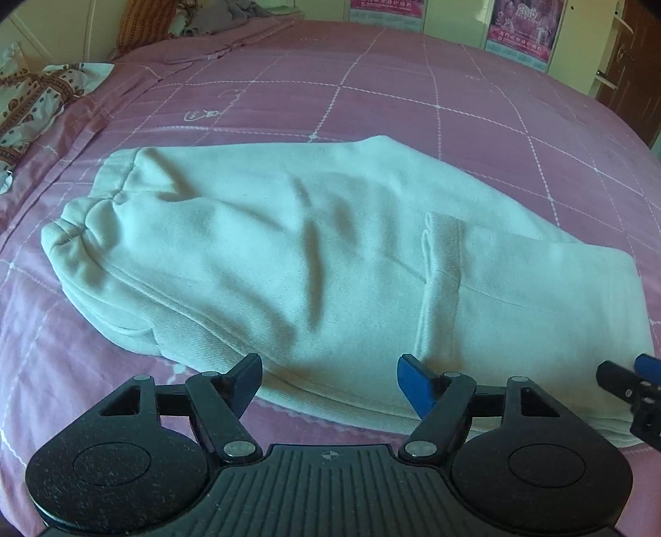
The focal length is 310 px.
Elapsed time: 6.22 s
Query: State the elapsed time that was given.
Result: The elapsed time is 6.22 s.
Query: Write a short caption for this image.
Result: Gripper facing a pale garment on a bed
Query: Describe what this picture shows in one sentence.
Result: A black robotic gripper is positioned in front of a pale mint-colored garment lying partly folded on a bed with a pinkish-purple cover patterned with white lines.
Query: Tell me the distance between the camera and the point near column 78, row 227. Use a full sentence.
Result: The estimated depth of the point near column 78, row 227 from the camera is 7.5 inches.
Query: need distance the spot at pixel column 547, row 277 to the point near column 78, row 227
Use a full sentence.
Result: The point near column 78, row 227 lies at a distance from the spot at pixel column 547, row 277 of about 15.7 inches.
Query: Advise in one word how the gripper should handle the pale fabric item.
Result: Gently
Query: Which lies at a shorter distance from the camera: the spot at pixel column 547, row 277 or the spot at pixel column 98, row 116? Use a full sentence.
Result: Comparing the spot at pixel column 547, row 277 and the spot at pixel column 98, row 116, the smaller distance from the camera belongs to the spot at pixel column 547, row 277.
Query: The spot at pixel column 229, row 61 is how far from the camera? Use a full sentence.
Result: The depth at the spot at pixel column 229, row 61 is 19.2 inches.
